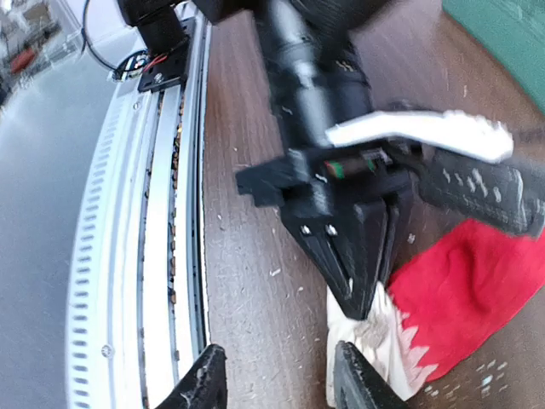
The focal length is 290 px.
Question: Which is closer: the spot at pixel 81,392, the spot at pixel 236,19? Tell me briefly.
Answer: That's the spot at pixel 81,392.

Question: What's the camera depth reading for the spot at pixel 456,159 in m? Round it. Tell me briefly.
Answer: Approximately 0.09 meters.

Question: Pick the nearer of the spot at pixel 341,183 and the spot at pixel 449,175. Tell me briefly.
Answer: Going with the spot at pixel 449,175.

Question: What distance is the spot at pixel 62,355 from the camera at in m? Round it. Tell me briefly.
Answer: The camera is 0.18 meters from the spot at pixel 62,355.

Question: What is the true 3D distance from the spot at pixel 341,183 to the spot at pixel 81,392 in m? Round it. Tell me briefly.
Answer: Straight line: 0.25 meters.

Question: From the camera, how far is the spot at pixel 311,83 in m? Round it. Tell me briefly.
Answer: The depth is 0.14 meters.

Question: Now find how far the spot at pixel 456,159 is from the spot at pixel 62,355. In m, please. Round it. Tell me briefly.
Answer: Estimated: 0.31 meters.

